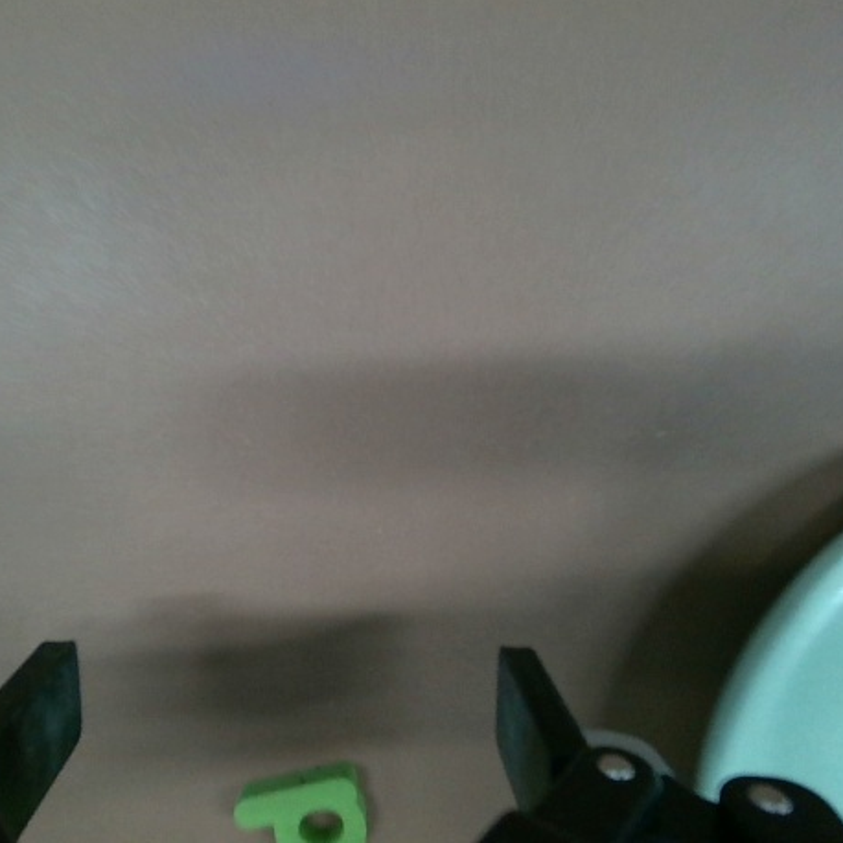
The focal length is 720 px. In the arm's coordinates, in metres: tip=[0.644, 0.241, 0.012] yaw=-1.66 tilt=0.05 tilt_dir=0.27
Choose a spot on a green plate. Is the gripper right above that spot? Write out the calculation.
Green plate: at (821, 709)
Spot straight below the gripper: (300, 630)
Gap right in the picture ≈ 0.132 m
Gap up in the picture ≈ -0.020 m
Picture right, in the arm's axes = (cos(yaw), sin(yaw)) = (cos(-1.66), sin(-1.66)) = (-0.089, -0.996)
Picture up, in the arm's axes = (-sin(yaw), cos(yaw)) = (0.996, -0.089)
Move = gap right × picture right + gap up × picture up = 0.132 × (-0.089, -0.996) + (-0.020) × (0.996, -0.089) = (-0.032, -0.130) m
New position = tip + move = (0.644, 0.241) + (-0.032, -0.130) = (0.612, 0.111) m
Length of the move = √((-0.032)² + (-0.130)²) = 0.134 m
Lined up (within 0.02 m)? 0.134 ≥ 0.02, so no
